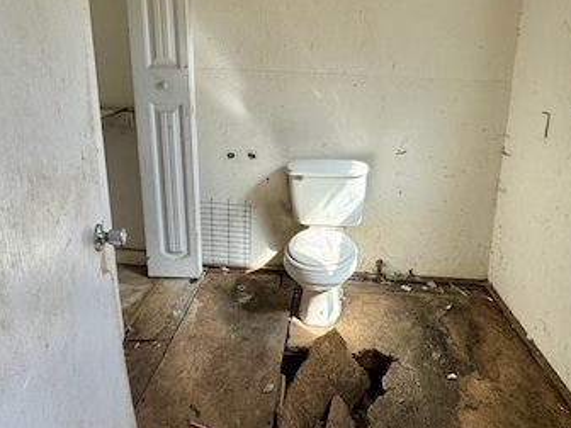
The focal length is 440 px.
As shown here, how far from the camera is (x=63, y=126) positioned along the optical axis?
3.05 ft

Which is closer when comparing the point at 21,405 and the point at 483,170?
the point at 21,405

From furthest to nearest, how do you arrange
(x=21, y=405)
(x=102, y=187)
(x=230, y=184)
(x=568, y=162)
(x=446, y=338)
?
(x=230, y=184)
(x=446, y=338)
(x=568, y=162)
(x=102, y=187)
(x=21, y=405)

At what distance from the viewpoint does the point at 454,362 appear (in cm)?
201

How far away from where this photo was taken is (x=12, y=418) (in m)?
0.77

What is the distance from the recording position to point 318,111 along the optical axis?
2355 mm

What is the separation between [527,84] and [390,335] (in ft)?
4.64

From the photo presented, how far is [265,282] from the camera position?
2625 mm

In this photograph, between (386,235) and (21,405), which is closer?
(21,405)

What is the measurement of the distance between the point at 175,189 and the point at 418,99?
139cm

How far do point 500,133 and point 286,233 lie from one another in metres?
1.32

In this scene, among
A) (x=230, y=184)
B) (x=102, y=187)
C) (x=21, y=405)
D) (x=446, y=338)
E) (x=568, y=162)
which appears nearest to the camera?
(x=21, y=405)

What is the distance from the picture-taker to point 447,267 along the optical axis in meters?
2.59

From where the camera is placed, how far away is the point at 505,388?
6.09 feet

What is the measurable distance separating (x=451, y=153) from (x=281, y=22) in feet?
3.80

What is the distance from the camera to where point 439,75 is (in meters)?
2.23

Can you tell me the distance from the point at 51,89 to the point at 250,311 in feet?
5.55

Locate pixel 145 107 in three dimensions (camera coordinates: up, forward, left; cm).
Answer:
(55, 230, 70)

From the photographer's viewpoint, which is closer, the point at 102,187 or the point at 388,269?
the point at 102,187

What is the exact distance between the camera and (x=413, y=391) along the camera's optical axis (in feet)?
6.11

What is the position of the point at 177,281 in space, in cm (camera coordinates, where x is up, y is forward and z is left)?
(-36, 263, 59)

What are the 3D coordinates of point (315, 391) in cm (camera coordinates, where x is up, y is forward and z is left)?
(-70, 185, -13)

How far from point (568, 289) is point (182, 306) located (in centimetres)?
181
